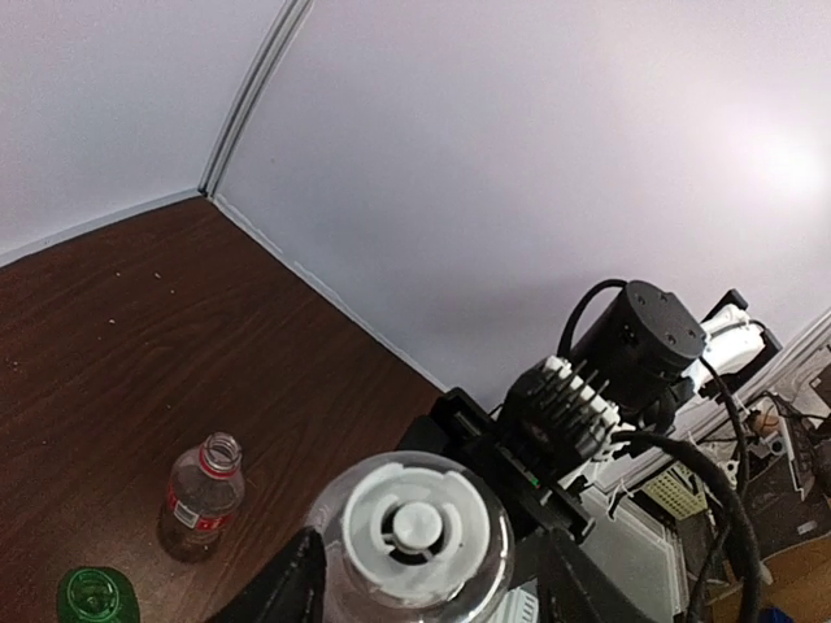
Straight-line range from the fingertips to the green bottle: 217mm.
